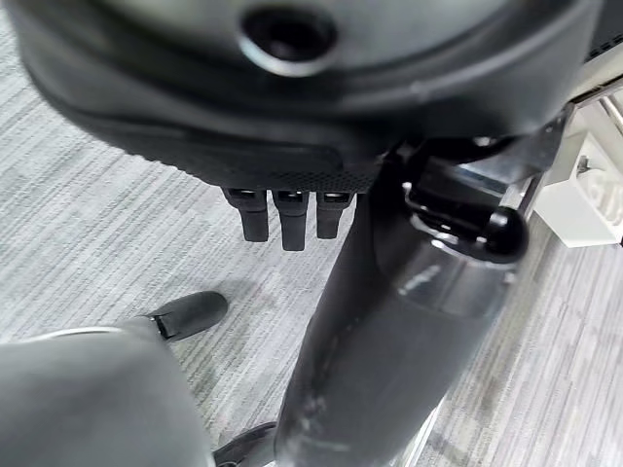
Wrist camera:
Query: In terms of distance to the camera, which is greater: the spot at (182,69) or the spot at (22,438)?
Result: the spot at (22,438)
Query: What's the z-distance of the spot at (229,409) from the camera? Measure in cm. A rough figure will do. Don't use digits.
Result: fifty-seven centimetres
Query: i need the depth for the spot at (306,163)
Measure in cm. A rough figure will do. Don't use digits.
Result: seven centimetres
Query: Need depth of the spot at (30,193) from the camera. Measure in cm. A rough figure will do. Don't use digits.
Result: fifty centimetres
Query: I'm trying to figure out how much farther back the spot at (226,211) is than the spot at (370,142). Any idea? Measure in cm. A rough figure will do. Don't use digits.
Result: fifty-five centimetres
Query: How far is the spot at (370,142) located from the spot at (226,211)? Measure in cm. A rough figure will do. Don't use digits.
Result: fifty-nine centimetres
